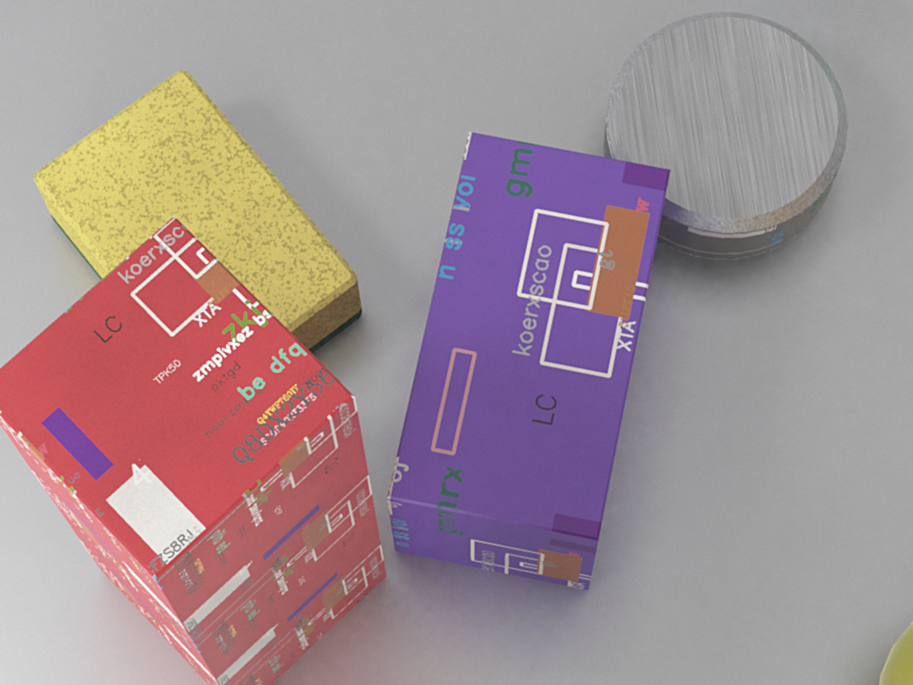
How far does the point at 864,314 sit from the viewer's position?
84.9 cm

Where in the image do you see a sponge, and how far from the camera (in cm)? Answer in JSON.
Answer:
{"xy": [209, 196], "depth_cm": 82.4}

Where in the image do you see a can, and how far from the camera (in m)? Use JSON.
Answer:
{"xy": [730, 131], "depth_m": 0.834}

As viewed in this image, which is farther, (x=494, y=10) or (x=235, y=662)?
(x=494, y=10)

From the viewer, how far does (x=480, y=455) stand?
2.481 ft

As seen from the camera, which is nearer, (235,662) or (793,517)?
(235,662)

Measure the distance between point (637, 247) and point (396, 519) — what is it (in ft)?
0.391

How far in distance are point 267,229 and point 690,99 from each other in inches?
6.14

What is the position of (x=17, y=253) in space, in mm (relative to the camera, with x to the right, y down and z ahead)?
(-159, -32, 859)

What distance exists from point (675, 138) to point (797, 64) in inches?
2.06

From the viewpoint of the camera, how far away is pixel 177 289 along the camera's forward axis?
62.5 cm

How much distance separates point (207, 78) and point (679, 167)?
182 millimetres

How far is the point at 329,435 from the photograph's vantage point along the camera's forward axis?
2.053ft

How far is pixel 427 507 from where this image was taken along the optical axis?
0.753m

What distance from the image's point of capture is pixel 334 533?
714mm

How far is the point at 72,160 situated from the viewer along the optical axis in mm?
828

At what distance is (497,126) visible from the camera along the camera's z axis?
2.865ft

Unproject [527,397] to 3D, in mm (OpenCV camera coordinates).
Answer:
(23, 18, 762)

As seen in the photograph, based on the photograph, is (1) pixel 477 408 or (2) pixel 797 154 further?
(2) pixel 797 154
